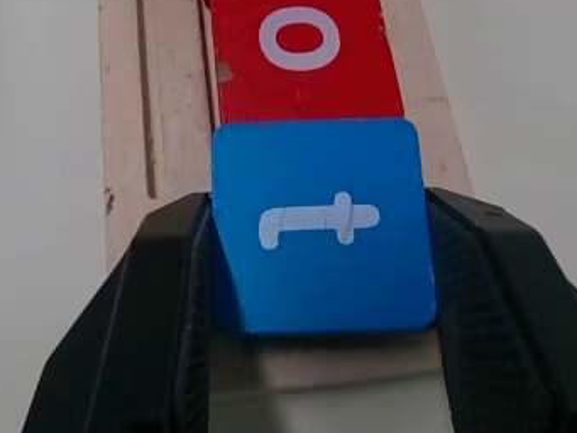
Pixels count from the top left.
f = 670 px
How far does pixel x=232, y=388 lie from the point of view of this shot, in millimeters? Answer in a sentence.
From the lens, pixel x=232, y=388 is about 96 mm away.
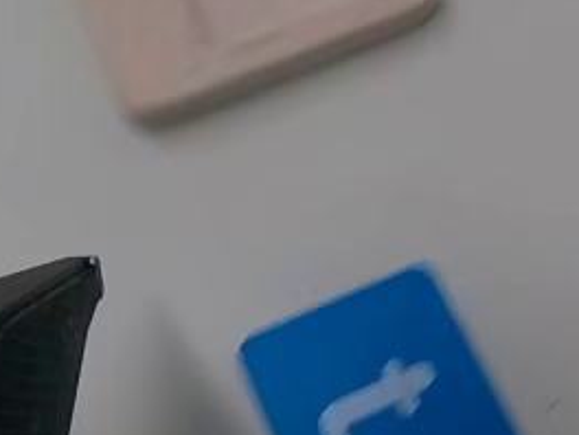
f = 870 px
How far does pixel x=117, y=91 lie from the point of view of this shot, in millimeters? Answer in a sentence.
From the lens, pixel x=117, y=91 is about 136 mm away.
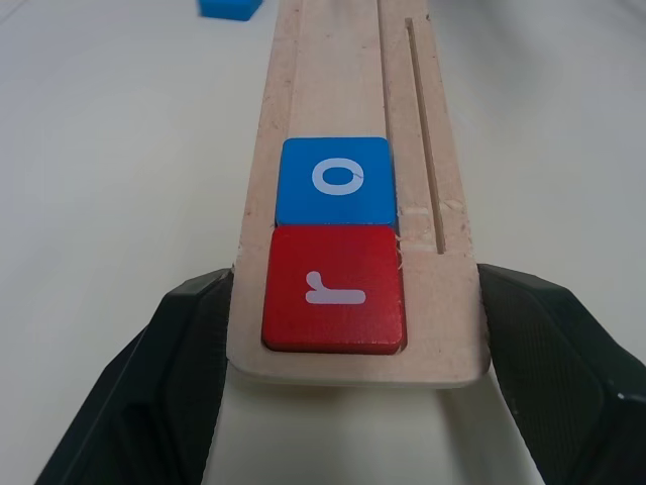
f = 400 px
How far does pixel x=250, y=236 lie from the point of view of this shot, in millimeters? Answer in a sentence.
From the lens, pixel x=250, y=236 is about 105 mm away.
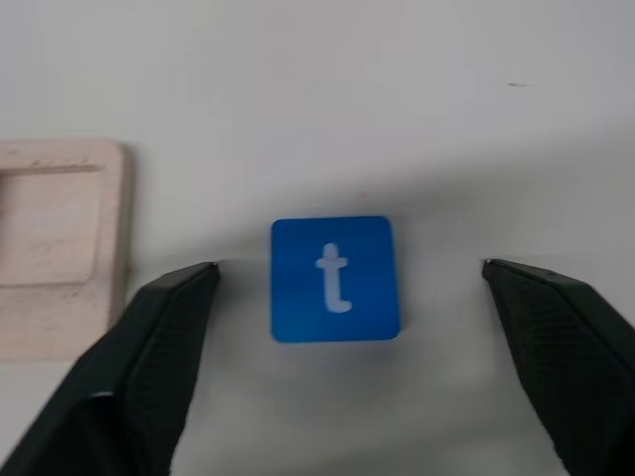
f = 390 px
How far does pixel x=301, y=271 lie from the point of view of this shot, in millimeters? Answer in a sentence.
From the lens, pixel x=301, y=271 is about 95 mm away.
